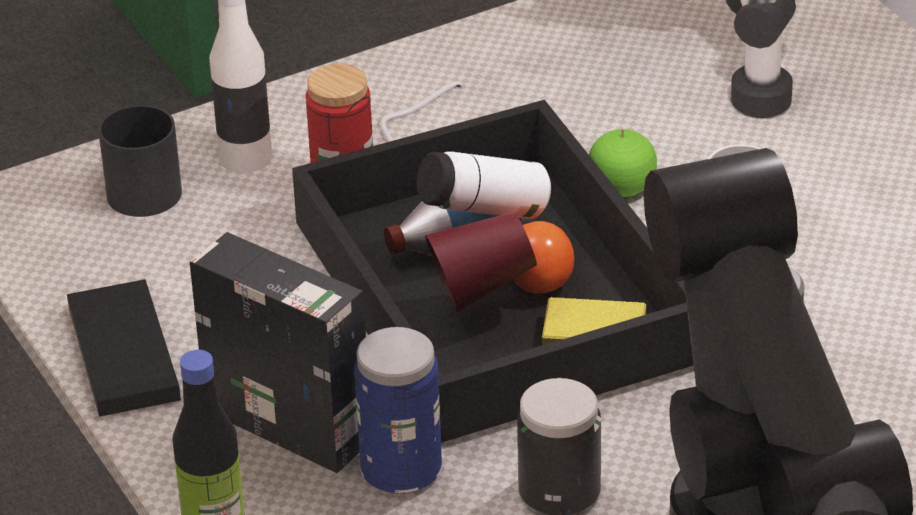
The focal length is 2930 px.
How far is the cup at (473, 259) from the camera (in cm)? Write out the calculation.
True size ≈ 10.0 cm
Edges: (438, 274), (528, 237)
Size in pixels = √((528 - 438)² + (274 - 237)²) = 97 px
Distance from the camera = focal length × true size / size in pixels = 2930 × 10.0 / 97 = 302.1 cm
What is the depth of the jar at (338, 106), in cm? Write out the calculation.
True size ≈ 9.9 cm
Edges: (335, 63), (342, 154)
Size in pixels = √((342 - 335)² + (154 - 63)²) = 91 px
Distance from the camera = focal length × true size / size in pixels = 2930 × 9.9 / 91 = 318.8 cm
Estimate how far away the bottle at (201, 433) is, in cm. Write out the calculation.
True size ≈ 5.8 cm
Edges: (172, 437), (235, 430)
Size in pixels = √((235 - 172)² + (437 - 430)²) = 63 px
Distance from the camera = focal length × true size / size in pixels = 2930 × 5.8 / 63 = 269.7 cm
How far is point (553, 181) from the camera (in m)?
3.259
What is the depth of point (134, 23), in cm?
490.5
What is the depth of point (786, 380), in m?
2.661
